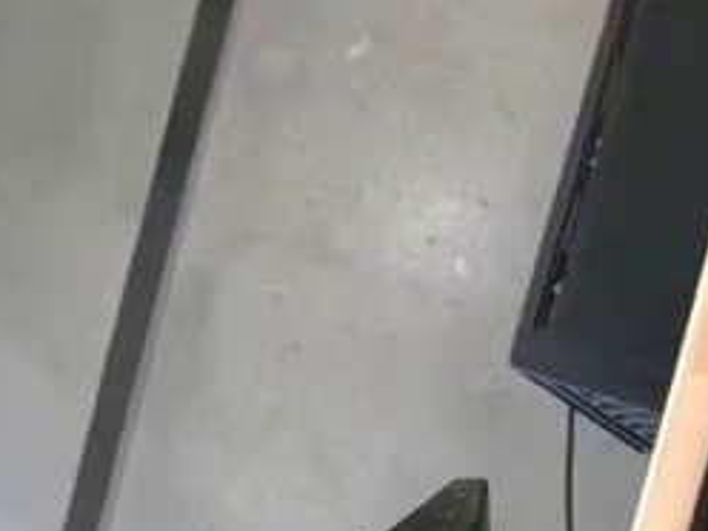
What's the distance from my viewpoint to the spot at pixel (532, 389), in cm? 123.8 centimeters
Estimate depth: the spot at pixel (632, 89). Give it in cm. 71.6 centimeters
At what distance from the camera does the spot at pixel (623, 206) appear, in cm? 70.8 centimeters
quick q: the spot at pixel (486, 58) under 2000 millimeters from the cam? yes
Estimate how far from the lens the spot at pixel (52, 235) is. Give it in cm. 177.8 centimeters
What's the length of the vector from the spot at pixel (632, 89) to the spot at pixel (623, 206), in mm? 92 millimeters
